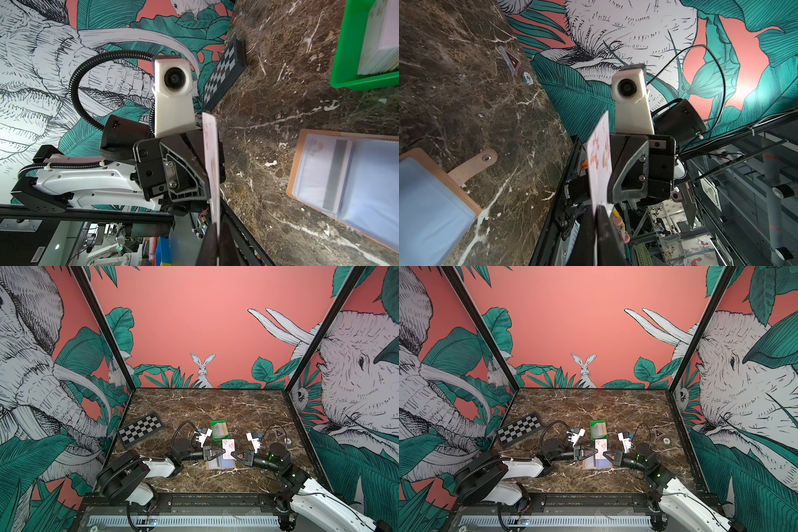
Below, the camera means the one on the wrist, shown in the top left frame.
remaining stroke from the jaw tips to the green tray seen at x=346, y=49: 17 centimetres
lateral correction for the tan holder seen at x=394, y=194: Right
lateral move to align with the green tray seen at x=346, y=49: Right 17 centimetres
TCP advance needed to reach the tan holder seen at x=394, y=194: 6 centimetres
